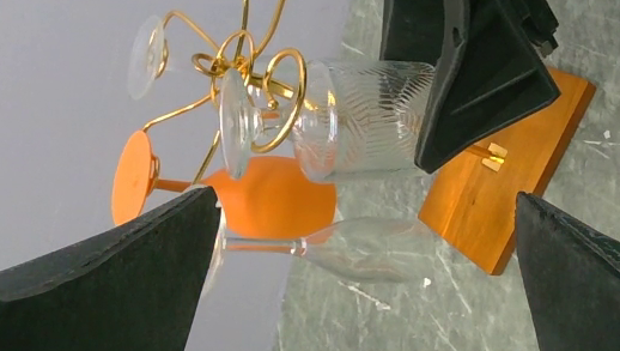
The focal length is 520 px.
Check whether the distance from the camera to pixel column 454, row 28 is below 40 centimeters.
yes

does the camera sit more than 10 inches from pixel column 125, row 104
yes

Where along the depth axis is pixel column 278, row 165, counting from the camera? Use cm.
Depth: 45.2 centimeters.

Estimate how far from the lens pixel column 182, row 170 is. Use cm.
About 71.2 centimeters from the camera.

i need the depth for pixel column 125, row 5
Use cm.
It's roughly 64.2 centimeters from the lens.

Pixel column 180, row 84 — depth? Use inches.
Estimated at 27.3 inches.

